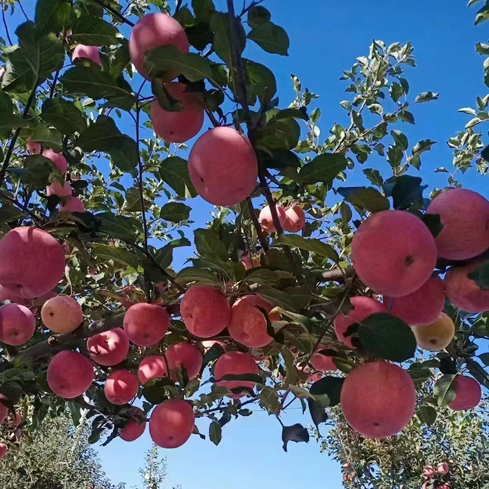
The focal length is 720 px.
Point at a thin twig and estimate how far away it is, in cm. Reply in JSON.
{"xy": [257, 227], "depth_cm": 86.8}
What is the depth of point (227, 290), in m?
0.945
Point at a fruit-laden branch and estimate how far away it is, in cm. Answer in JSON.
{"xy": [71, 338], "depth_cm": 115.8}
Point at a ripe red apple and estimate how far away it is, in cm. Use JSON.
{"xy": [393, 252], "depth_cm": 70.2}
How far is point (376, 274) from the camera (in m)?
0.715
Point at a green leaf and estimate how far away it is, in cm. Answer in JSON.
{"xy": [96, 86], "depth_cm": 81.9}
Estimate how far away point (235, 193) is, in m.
0.762
